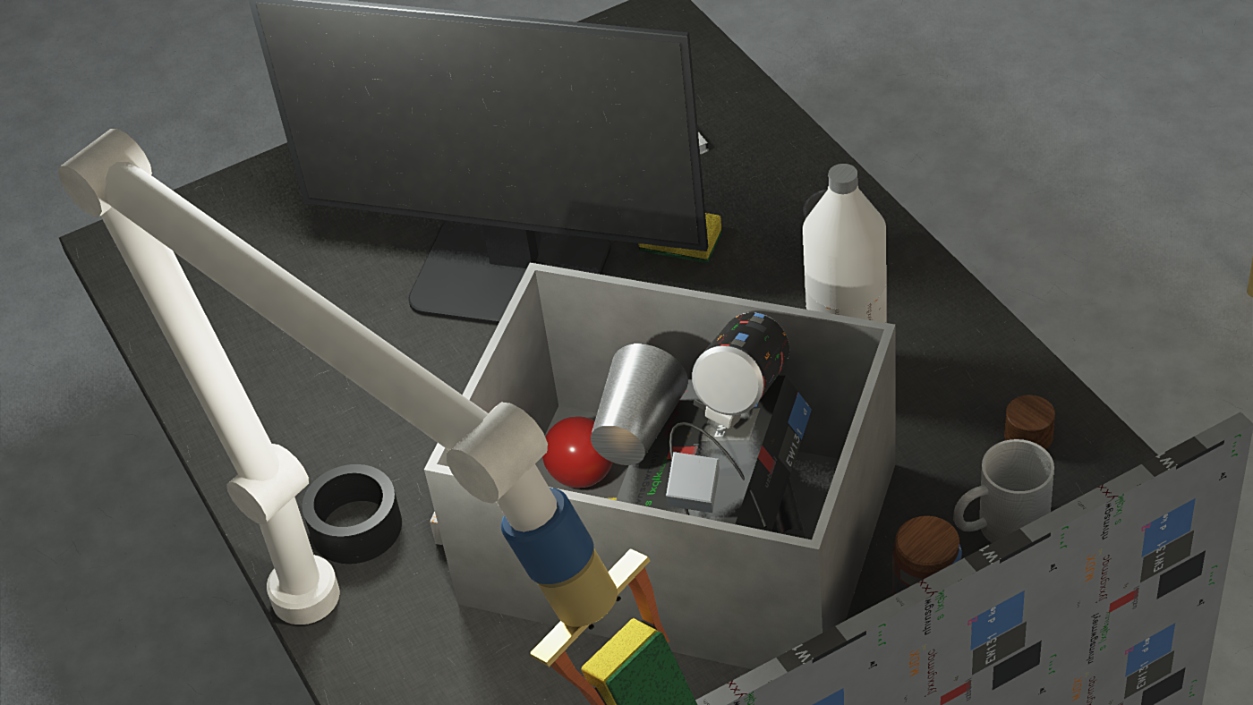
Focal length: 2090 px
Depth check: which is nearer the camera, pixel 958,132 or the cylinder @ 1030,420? cylinder @ 1030,420
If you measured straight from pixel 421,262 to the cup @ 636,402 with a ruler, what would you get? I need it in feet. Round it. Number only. 2
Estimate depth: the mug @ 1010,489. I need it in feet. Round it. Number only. 7
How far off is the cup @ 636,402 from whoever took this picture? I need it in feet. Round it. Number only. 7
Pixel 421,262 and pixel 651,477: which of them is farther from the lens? pixel 421,262
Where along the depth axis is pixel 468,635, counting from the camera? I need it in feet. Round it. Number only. 7
